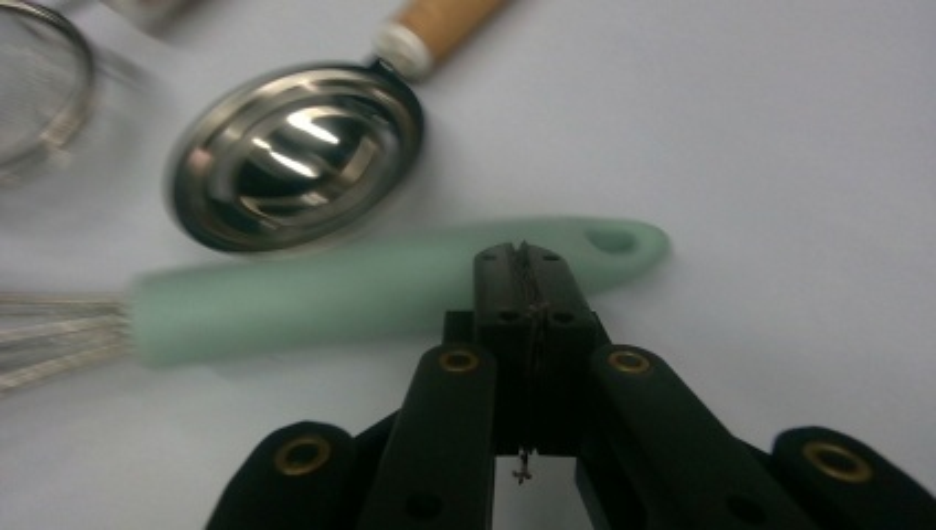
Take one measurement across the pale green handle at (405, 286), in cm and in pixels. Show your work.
True span ≈ 14.2 cm
Endpoints: (131, 329), (667, 246)
Span in the image = √((667 - 131)² + (329 - 246)²) = 542 px
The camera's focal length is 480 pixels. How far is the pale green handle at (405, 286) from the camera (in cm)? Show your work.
Depth = focal length × true span / span in the image = 480 × 14.2 / 542 = 12.6 cm
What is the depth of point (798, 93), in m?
0.17
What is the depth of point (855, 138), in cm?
15.9
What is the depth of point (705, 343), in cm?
12.8
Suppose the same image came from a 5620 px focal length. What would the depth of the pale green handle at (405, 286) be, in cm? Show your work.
Depth = focal length × true span / span in the image = 5620 × 14.2 / 542 = 147.2 cm
